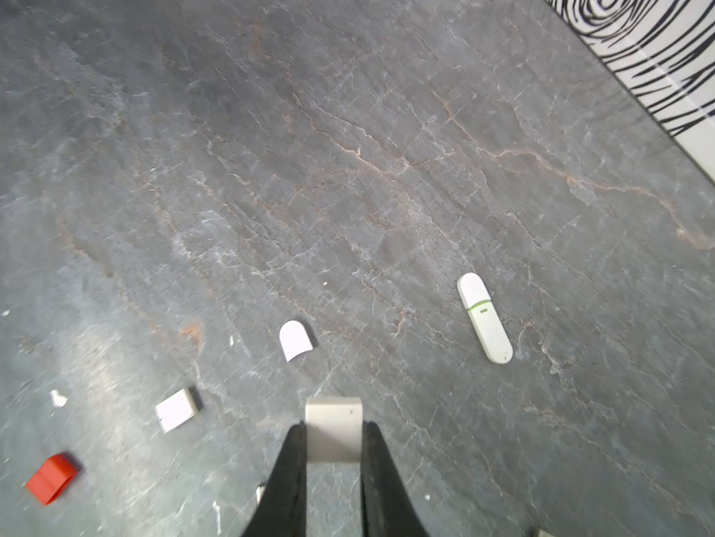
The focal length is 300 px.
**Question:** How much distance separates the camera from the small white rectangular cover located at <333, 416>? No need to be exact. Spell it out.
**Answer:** Nine centimetres

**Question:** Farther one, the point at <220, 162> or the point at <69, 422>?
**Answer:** The point at <220, 162>

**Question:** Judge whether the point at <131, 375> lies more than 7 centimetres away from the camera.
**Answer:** Yes

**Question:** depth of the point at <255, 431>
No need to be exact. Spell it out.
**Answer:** Eighteen centimetres

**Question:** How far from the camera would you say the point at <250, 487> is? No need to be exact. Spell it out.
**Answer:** Seventeen centimetres

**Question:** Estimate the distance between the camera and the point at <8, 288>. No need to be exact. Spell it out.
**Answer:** Eighteen centimetres

